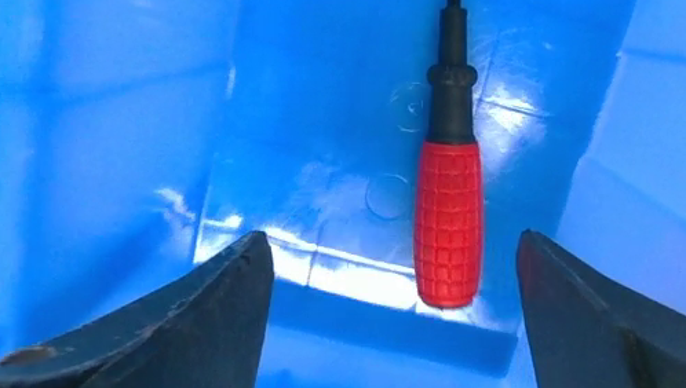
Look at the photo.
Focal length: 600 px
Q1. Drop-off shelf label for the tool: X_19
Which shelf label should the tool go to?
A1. The tool should go to the shelf labelled X_19.

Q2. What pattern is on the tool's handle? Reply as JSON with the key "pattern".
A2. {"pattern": "grid of raised squares"}

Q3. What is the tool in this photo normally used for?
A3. It is normally used for turning screws to tighten or loosen them.

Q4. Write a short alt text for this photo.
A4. A red and black screwdriver lies in a shiny blue plastic bin between two dark gripper fingers.

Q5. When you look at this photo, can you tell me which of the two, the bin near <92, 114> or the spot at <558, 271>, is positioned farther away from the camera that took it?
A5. the bin near <92, 114>

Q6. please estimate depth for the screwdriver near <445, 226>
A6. 0.187 m

